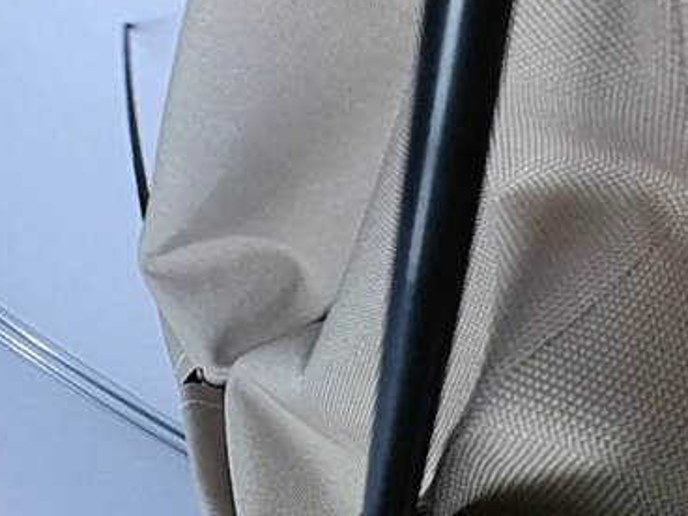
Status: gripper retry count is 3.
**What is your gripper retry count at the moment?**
My gripper retry count is 3.

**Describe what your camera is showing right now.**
It's a close-up of folded beige woven fabric with a thick dark rod running in front of it, and a shiny rod and a thin dark one against a pale background at the left.

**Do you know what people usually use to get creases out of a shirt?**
An iron

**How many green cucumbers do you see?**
None

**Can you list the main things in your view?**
Beige fabric, dark rods, a shiny metallic rod, pale background

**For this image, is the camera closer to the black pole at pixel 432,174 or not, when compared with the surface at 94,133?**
yes

